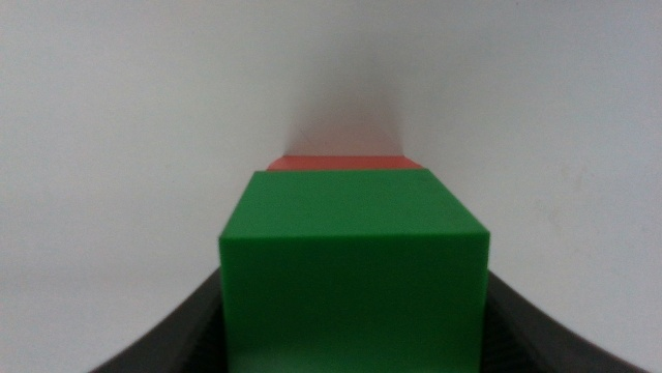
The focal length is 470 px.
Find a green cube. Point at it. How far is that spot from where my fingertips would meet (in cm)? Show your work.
Where the fingertips would meet: at (353, 315), depth: about 11.9 cm
Green cube: at (352, 270), depth: about 9.3 cm
Forward = object depth - fingertip depth = 9.3 - 11.9 = -2.6 cm
Right of the fingertips: about -0.2 cm
Down from the fingertips: about -1.6 cm
Straight-line distance = sqrt(forward^2 + right^2 + down^2) = sqrt((-2.6)^2 + (-0.2)^2 + (-1.6)^2) = 3.1 cm
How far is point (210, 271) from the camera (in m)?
0.189
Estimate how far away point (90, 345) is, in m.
0.192
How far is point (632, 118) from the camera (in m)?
0.187
